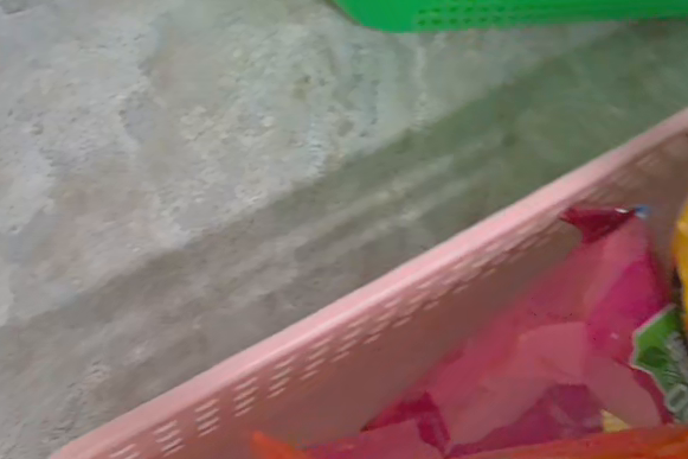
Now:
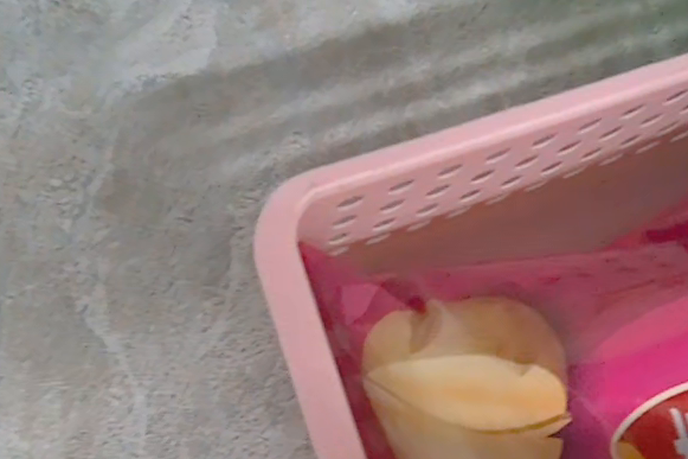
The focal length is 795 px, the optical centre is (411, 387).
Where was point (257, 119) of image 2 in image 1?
[59, 357]
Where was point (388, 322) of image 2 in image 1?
out of view
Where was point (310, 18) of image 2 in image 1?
[96, 261]
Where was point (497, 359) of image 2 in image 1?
out of view
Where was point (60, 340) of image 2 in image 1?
out of view
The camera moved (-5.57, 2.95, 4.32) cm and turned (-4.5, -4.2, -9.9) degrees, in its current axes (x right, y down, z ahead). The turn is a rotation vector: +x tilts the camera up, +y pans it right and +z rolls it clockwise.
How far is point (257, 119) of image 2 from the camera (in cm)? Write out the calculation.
In image 1: (59, 357)
Lens distortion: small, but non-square pixels can throw off triangulation
Depth by eye ≈ 27.6 cm
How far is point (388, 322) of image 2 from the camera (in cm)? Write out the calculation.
In image 1: out of view, so can't triangulate
Depth by eye ≈ 20.7 cm
